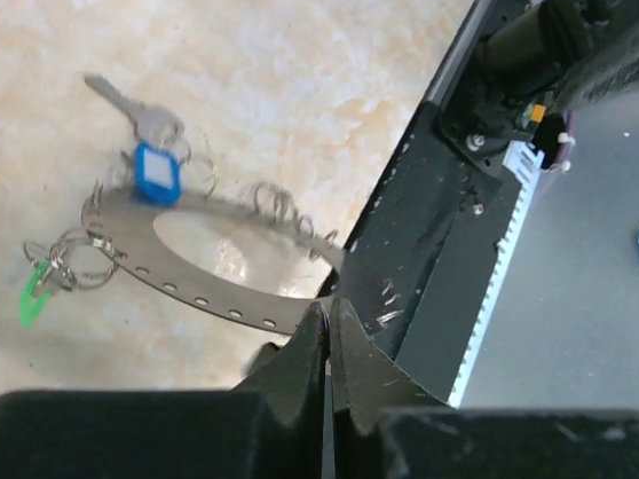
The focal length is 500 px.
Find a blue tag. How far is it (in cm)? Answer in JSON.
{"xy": [156, 162], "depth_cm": 24.9}
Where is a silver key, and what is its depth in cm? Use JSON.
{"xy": [159, 126], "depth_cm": 26.6}
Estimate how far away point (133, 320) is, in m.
0.24
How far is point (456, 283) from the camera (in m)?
0.36
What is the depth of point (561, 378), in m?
0.41
